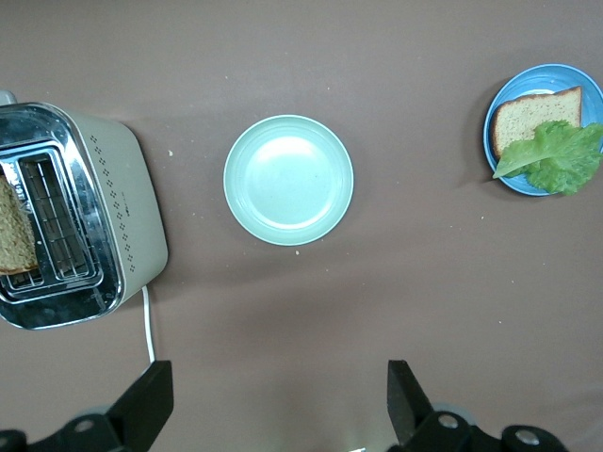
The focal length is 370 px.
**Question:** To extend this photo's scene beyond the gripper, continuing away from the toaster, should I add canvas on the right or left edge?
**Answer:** right

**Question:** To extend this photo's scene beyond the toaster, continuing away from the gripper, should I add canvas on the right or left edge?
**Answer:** left

